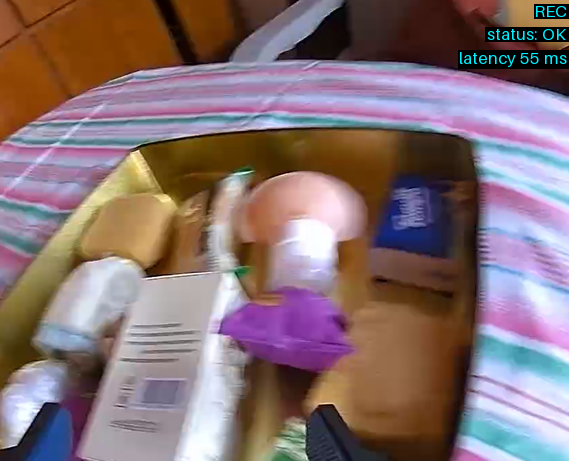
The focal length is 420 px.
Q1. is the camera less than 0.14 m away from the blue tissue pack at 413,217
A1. No.

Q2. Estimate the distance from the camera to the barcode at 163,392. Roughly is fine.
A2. Around 0.15 m.

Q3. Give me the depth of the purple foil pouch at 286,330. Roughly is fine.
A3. About 0.17 m from the camera.

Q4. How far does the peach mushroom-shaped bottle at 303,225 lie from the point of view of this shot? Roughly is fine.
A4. The camera is 0.23 m from the peach mushroom-shaped bottle at 303,225.

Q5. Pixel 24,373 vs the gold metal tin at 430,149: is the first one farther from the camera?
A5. No.

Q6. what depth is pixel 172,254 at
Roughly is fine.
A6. The camera is 0.28 m from pixel 172,254.

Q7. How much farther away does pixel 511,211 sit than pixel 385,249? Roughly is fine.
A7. 0.04 m farther.

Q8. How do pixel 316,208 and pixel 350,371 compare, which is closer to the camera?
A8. Pixel 350,371 is nearer.

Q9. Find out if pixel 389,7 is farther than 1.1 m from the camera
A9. No.

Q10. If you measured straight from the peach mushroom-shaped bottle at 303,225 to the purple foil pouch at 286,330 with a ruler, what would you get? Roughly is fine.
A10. About 0.07 m apart.

